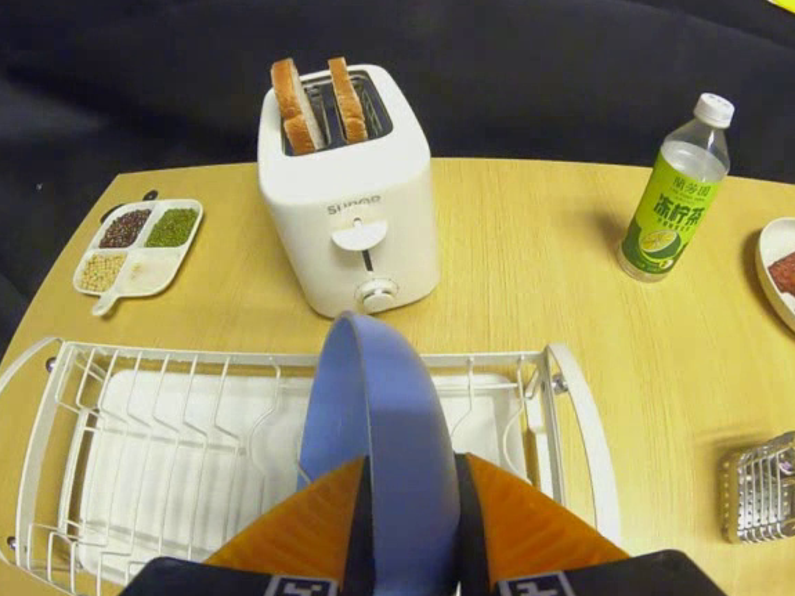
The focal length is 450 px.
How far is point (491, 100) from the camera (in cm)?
55.7
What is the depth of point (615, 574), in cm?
6.3
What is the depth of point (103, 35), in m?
0.40
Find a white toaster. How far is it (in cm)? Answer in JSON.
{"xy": [350, 199], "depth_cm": 29.3}
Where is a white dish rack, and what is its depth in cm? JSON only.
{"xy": [145, 454], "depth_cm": 29.4}
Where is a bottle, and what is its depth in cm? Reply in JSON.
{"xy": [678, 192], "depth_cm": 33.4}
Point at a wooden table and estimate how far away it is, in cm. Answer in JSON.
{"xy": [574, 262], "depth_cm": 46.0}
